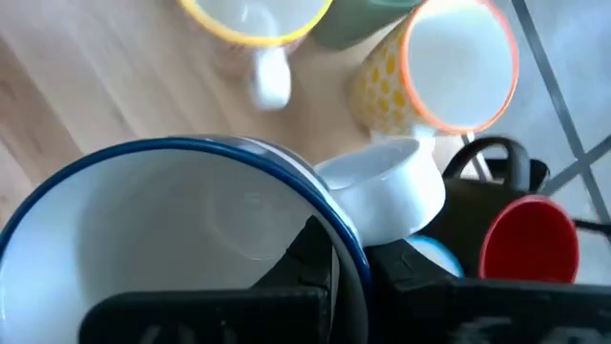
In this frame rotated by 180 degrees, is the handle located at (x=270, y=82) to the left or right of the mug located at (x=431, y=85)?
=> Right
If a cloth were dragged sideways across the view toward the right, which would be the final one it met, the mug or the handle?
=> The mug
